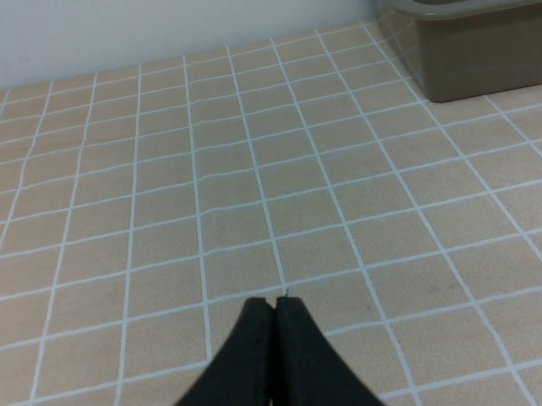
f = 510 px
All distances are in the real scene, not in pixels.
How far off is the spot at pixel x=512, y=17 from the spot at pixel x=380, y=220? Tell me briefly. About 16.8 cm.
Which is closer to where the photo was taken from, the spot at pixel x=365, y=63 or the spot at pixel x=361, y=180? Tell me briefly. Closer: the spot at pixel x=361, y=180
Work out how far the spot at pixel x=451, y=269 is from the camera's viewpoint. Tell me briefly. I'd estimate 29.7 cm.
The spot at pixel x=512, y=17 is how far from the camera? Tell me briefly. Roughly 35.4 cm.
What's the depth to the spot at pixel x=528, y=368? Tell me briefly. I'd say 24.7 cm.
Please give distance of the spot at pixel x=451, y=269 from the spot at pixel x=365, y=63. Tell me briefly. Best guess: 25.8 cm.
